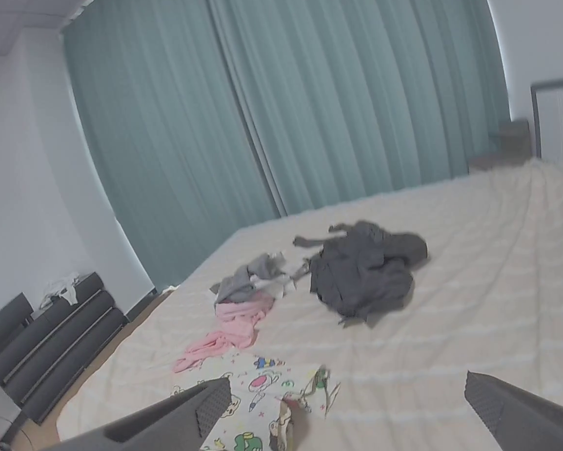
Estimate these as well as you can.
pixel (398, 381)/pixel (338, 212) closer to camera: pixel (398, 381)
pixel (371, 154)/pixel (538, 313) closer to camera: pixel (538, 313)
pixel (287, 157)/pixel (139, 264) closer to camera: pixel (287, 157)
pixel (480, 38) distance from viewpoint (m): 1.1
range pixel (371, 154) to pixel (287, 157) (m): 0.6
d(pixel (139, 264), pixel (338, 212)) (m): 2.1
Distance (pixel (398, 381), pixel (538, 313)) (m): 0.3
